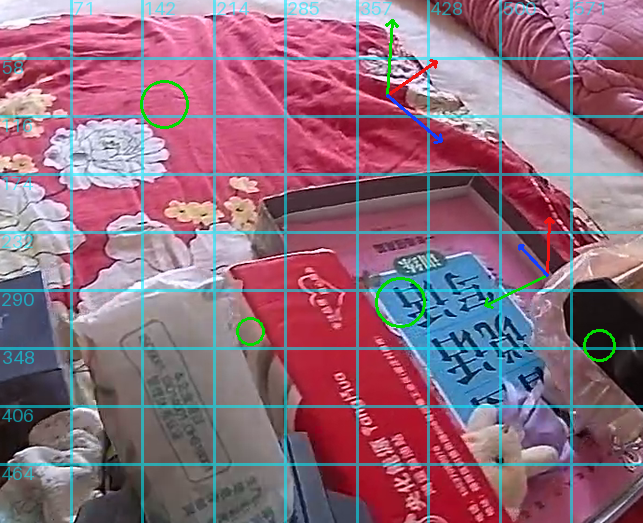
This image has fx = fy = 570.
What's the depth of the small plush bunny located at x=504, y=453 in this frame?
~28.8 centimeters
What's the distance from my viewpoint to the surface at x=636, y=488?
~31.3 centimeters
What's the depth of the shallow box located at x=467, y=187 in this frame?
~51.2 centimeters
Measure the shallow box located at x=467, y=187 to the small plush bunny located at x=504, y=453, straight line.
~28.2 centimeters
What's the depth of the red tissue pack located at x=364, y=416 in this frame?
~23.1 centimeters
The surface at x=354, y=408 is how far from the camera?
~23.3 centimeters
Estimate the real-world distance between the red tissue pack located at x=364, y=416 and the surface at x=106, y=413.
~16.4 centimeters
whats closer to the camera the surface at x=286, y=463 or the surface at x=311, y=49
The surface at x=286, y=463
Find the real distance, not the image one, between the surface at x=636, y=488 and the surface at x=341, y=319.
~23.6 centimeters
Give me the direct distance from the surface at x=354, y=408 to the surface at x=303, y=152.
~31.6 centimeters
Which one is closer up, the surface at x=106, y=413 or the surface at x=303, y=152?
The surface at x=106, y=413
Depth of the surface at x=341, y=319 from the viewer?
~26.9 centimeters
